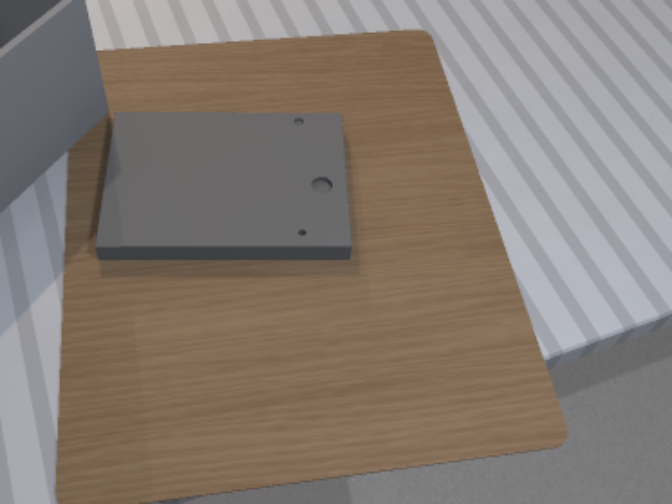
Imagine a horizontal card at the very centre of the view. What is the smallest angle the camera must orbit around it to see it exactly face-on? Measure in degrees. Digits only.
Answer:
33
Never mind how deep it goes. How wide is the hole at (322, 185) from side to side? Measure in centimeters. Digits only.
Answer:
1.6
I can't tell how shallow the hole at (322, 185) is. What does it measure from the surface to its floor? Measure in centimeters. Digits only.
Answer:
0.5
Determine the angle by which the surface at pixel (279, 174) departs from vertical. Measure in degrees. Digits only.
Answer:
90
